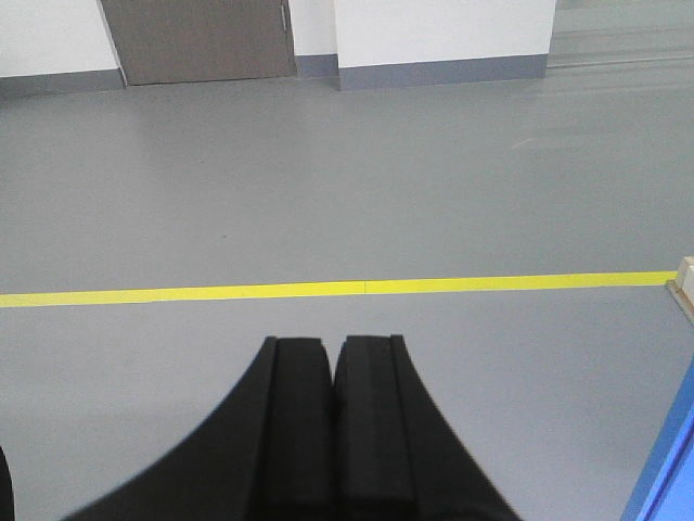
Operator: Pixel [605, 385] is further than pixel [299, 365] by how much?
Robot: 1019 mm
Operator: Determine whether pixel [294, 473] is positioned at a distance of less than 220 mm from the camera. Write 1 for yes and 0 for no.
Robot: 1
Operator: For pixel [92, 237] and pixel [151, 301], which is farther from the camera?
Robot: pixel [92, 237]
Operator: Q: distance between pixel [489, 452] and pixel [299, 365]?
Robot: 1047 mm
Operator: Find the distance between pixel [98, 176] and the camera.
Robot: 2121 mm
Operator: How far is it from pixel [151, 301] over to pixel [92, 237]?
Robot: 443 mm
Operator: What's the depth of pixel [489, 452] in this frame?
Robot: 1039 mm
